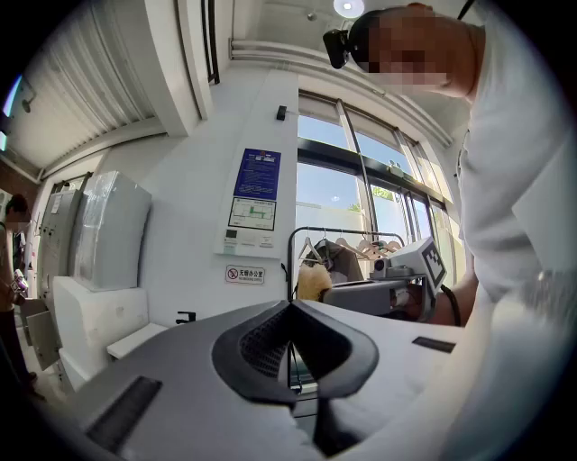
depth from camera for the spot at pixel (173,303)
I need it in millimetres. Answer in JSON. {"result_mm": 669}
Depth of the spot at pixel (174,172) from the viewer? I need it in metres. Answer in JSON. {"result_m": 0.878}
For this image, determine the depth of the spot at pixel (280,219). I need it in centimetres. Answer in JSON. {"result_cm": 91.3}
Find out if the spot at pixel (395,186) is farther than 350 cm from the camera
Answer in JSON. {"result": false}
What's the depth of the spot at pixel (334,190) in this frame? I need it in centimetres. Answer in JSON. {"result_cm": 153.2}
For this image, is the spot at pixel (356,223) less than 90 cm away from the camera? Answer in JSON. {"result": false}
